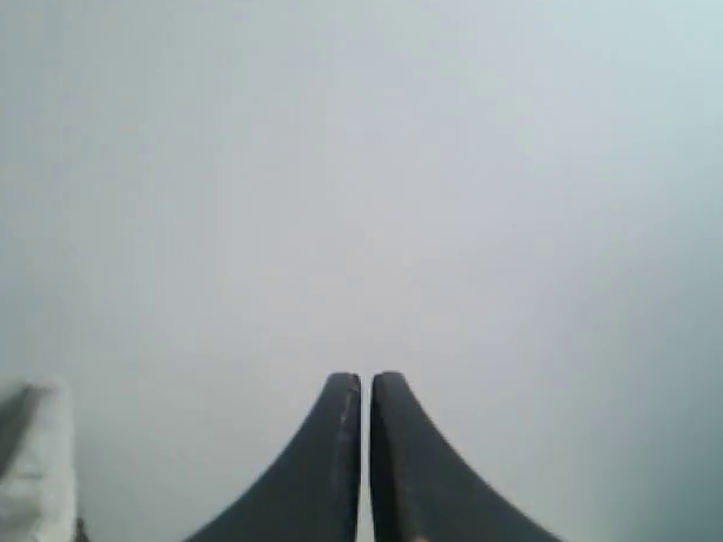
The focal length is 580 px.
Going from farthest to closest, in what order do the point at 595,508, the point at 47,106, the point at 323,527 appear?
the point at 595,508 > the point at 47,106 > the point at 323,527

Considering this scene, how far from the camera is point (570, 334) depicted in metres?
0.61

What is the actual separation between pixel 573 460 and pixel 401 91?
0.45 m

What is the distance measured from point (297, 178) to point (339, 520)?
452 mm

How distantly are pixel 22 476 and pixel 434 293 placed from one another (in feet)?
1.20

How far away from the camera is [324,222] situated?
0.52 meters

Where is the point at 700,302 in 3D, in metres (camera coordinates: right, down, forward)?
(0.356, 0.033, 0.618)

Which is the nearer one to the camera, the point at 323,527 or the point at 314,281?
the point at 323,527

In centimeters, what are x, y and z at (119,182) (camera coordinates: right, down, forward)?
(-20.0, -7.4, 48.2)

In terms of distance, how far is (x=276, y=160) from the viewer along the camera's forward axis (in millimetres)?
498

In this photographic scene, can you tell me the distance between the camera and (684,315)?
0.62 meters

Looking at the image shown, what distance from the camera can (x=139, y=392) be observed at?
0.54 meters

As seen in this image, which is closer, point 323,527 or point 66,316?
point 323,527

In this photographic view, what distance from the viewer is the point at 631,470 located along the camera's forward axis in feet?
2.20

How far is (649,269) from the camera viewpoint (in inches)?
23.51

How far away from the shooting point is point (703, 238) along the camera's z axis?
1.950ft

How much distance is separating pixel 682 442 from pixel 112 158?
665mm

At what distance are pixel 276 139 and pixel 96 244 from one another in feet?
0.58

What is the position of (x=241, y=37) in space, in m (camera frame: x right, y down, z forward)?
(-0.096, -0.187, 0.462)

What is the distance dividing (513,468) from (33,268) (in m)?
0.52

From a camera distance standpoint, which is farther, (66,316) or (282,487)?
(66,316)

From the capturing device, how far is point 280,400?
0.57m

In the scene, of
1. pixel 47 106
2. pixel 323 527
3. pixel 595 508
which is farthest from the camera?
pixel 595 508
